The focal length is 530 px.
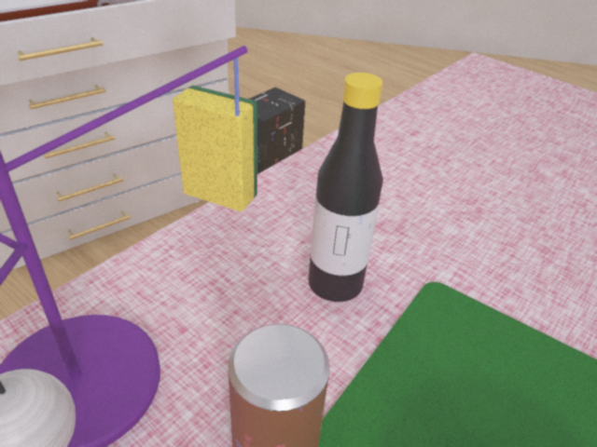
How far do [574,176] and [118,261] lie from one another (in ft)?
2.057

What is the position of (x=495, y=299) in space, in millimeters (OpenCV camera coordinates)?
(210, 81, 560)

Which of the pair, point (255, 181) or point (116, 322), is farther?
point (116, 322)

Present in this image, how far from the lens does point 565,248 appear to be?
2.068ft

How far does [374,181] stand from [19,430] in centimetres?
31.8

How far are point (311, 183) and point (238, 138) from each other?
30.6 cm

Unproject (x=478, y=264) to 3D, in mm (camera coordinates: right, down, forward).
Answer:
(206, 46, 601)

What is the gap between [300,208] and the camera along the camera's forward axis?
663mm

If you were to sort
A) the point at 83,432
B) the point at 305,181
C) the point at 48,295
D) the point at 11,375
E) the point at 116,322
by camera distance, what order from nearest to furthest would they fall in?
the point at 11,375 → the point at 48,295 → the point at 83,432 → the point at 116,322 → the point at 305,181

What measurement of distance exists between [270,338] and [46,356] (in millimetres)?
233

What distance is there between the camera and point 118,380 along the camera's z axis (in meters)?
0.446

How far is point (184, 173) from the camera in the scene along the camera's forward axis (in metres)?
0.453

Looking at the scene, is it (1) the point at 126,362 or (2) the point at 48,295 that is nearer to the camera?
(2) the point at 48,295

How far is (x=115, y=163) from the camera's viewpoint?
1.397 m

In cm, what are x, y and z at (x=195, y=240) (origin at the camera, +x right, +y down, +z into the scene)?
(-11.9, 2.0, 60.6)

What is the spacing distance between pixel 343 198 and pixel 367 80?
10.2 cm

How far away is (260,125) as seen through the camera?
61.77 inches

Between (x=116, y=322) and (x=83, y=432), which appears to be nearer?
(x=83, y=432)

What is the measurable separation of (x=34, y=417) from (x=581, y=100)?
0.981 metres

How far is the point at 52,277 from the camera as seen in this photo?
1383 millimetres

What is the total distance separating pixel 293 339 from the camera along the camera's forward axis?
35.2cm

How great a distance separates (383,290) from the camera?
0.562m

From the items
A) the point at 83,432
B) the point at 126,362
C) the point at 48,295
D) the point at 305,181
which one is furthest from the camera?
the point at 305,181
